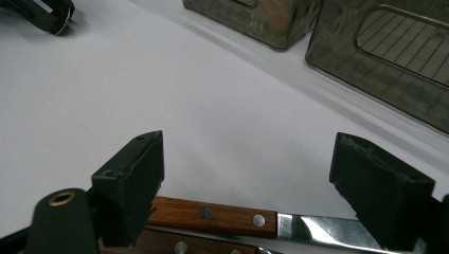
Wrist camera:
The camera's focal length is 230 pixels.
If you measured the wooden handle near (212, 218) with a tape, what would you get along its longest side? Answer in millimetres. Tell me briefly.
Roughly 63 millimetres at its longest.
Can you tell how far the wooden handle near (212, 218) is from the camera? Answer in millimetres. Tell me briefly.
I'd estimate 118 millimetres.
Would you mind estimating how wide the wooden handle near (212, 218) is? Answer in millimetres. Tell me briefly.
roughly 14 millimetres
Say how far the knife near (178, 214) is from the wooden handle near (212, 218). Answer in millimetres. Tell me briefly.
Best guess: 18 millimetres.
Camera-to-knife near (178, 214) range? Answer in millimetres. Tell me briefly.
119 millimetres or so.
